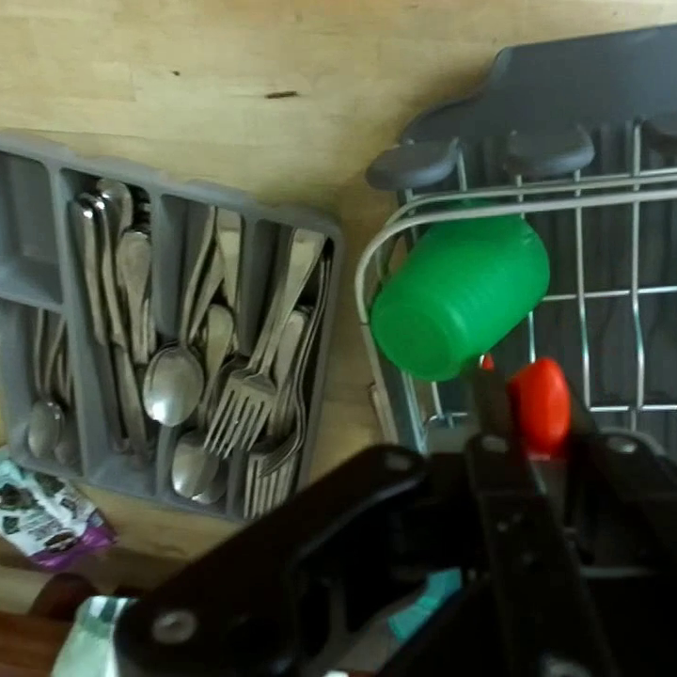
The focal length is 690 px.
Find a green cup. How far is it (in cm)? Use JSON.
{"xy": [465, 288], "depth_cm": 33.6}
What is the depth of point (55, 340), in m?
0.540
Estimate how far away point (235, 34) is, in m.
0.405
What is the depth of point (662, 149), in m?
0.279
